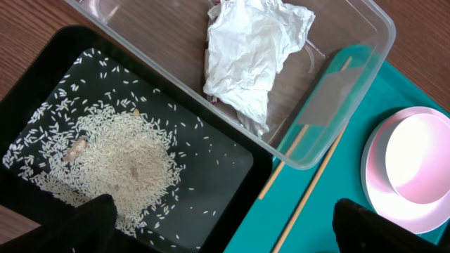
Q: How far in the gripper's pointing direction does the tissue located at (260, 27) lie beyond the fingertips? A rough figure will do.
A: Still 0.21m.
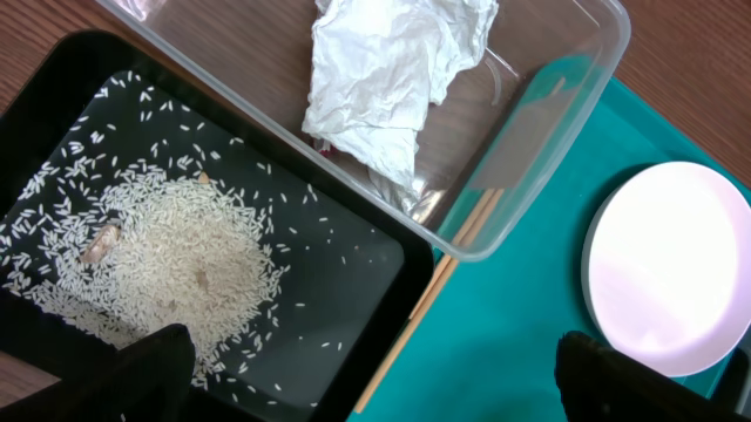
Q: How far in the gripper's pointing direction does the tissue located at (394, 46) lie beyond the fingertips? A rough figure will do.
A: Still 0.20m.
